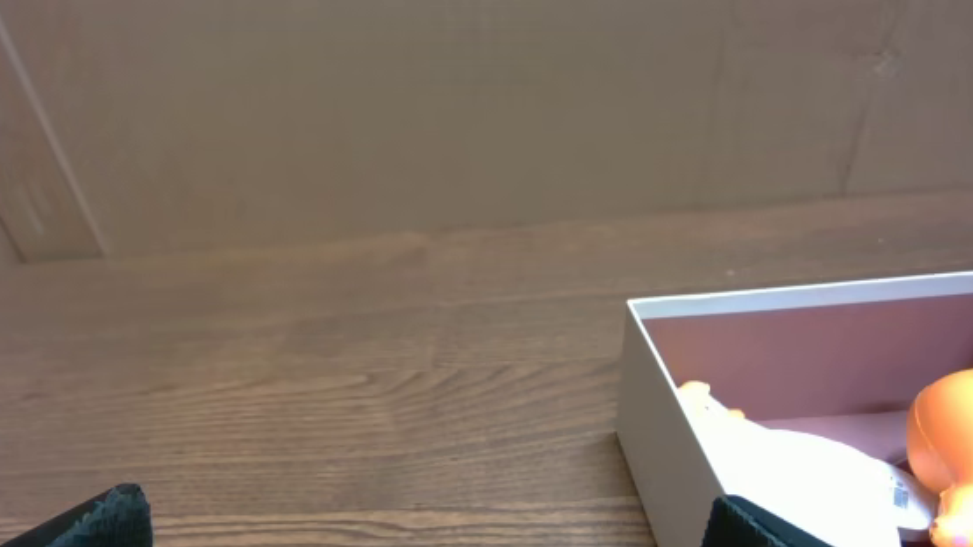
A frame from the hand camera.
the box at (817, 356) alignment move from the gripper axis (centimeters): right: 20.7 and down: 8.2
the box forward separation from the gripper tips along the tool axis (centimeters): 19.2
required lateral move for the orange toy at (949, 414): right
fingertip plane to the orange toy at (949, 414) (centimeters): 13.2
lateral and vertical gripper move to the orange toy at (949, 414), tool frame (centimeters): right: 22.7 and down: 7.6
